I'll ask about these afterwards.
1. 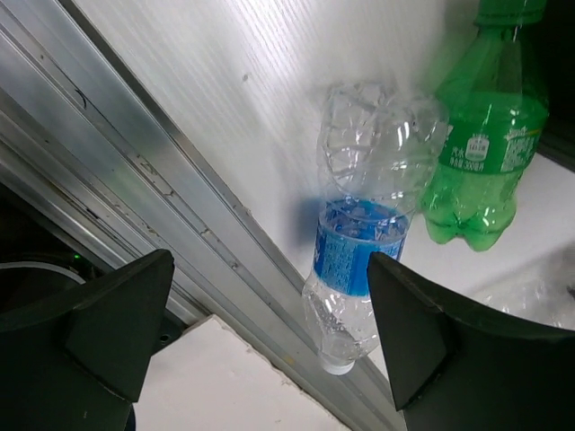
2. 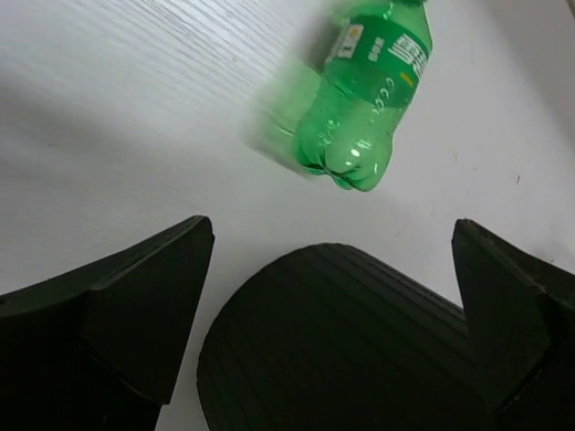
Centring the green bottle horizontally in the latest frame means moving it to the left.
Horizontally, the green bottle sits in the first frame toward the right.
